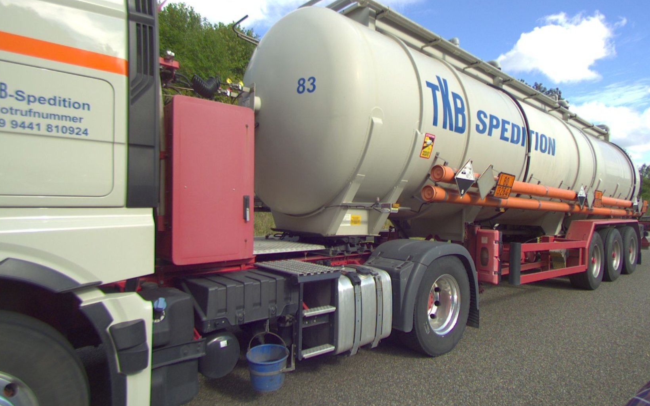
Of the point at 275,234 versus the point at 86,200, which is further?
the point at 275,234

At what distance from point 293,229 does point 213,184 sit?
1.84 m

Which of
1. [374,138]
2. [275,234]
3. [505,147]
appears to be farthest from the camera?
[505,147]

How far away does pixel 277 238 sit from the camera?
14.7ft

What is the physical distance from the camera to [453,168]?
13.2 ft

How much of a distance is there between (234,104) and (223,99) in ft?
0.44

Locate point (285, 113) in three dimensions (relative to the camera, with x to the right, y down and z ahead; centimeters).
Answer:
(-38, -83, 379)

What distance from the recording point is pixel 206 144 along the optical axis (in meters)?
2.65

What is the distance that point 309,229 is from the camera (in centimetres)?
430

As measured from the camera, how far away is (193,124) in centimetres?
261

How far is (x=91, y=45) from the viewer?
1.94m

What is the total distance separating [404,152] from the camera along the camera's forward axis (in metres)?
3.92

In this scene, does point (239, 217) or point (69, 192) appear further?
point (239, 217)

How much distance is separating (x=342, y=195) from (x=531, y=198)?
3175 millimetres

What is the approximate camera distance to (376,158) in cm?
367

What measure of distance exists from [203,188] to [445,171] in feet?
8.15

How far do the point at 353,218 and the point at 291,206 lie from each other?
671mm

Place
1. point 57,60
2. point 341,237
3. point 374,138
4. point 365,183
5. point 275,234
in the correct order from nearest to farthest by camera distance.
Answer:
1. point 57,60
2. point 374,138
3. point 365,183
4. point 341,237
5. point 275,234

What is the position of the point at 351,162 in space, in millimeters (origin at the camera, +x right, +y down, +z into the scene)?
(241, -353, 3572)

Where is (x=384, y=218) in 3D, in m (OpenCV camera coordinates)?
(0.66, 0.16, 4.28)

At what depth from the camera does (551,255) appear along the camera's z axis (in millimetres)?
7194

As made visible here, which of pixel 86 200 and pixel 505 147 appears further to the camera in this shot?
pixel 505 147

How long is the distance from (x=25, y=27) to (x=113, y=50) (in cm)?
36
